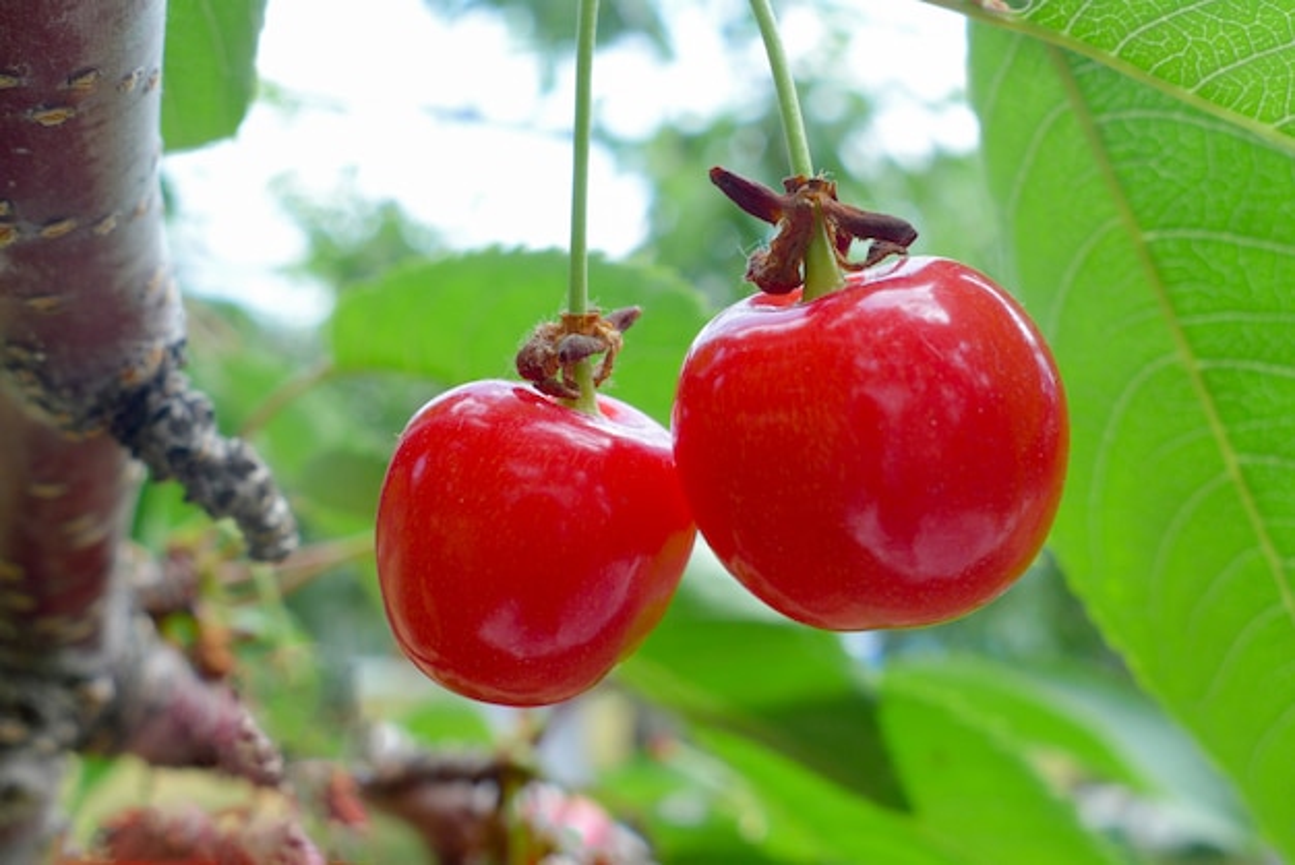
**What's the camera's distance to the green leaf at pixel x=505, y=313? Roughly is fine.**
Roughly 20 centimeters from the viewpoint.

**Looking at the picture, what's the actual width of the red cherry at pixel x=874, y=445? Roughly is fine.**
Close to 2 centimeters.

**which one closer to camera, the red cherry at pixel x=874, y=445 or the small side branch at pixel x=203, y=460?**
Pretty sure it's the red cherry.

